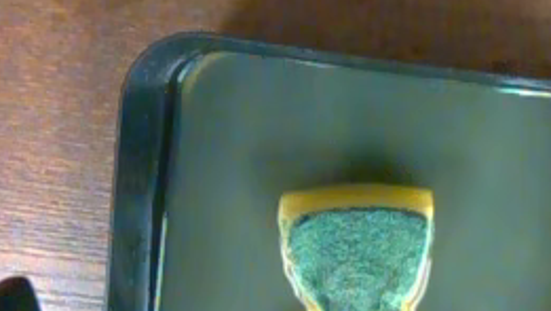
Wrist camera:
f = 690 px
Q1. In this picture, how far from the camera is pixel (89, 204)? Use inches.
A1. Roughly 11.6 in.

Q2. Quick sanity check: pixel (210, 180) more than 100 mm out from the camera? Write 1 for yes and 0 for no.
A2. 1

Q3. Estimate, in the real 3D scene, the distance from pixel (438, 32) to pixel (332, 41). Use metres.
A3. Roughly 0.041 m.

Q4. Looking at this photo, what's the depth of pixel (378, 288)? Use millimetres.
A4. Roughly 245 mm.

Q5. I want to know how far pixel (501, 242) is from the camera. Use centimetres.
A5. Roughly 26.2 cm.

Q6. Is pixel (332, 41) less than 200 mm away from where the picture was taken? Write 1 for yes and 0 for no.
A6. 0

